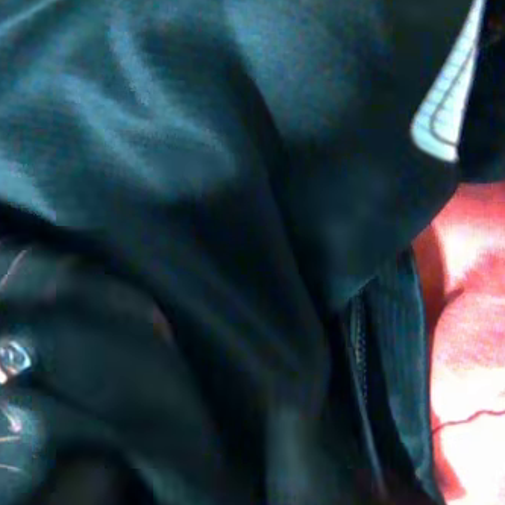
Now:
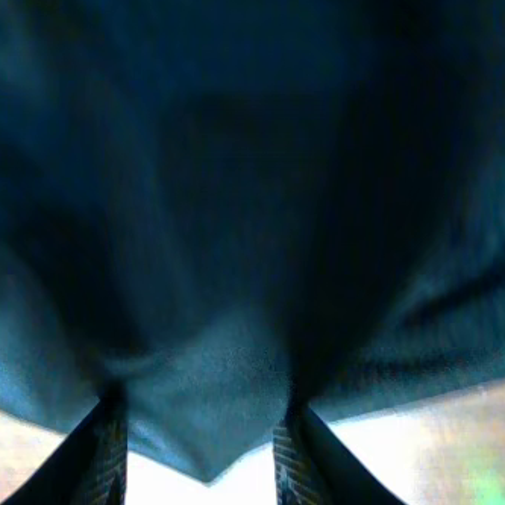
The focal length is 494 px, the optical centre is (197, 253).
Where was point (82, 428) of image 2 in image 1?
on the gripper
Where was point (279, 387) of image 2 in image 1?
out of view
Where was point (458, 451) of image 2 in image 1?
out of view
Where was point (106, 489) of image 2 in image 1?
on the gripper
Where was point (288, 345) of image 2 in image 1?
out of view
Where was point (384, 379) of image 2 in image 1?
out of view
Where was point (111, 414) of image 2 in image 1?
on the gripper
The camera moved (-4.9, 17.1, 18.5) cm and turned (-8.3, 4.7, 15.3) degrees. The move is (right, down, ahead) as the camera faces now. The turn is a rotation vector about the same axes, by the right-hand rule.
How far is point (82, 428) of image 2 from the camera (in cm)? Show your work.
In image 1: it moves with the camera, so can't triangulate
Estimated depth ≈ 7.9 cm
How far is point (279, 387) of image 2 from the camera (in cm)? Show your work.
In image 1: out of view, so can't triangulate
Estimated depth ≈ 10.0 cm
